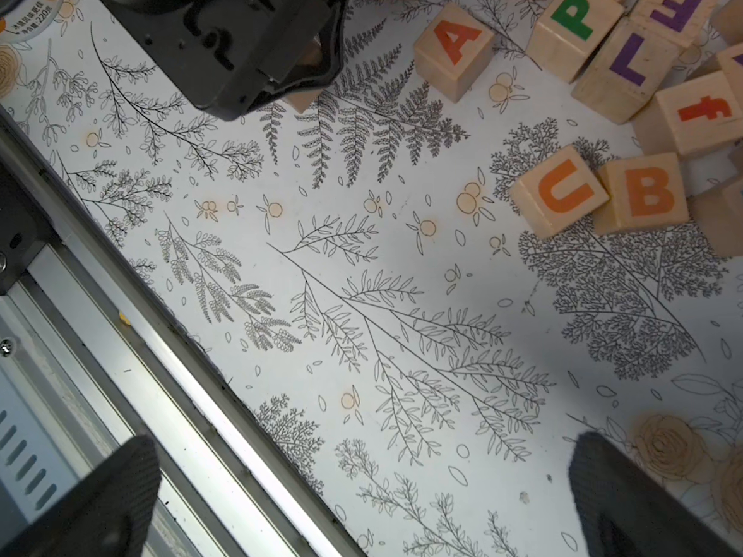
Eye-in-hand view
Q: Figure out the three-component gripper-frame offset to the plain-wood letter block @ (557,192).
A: The plain-wood letter block @ (557,192) is 8.9cm to the right, 1.0cm up and 11.6cm forward.
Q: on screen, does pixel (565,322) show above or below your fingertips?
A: Pixel (565,322) appears above the fingertips in the image.
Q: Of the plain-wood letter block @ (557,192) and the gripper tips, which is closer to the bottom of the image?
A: The gripper tips are closer to the bottom edge than the plain-wood letter block @ (557,192).
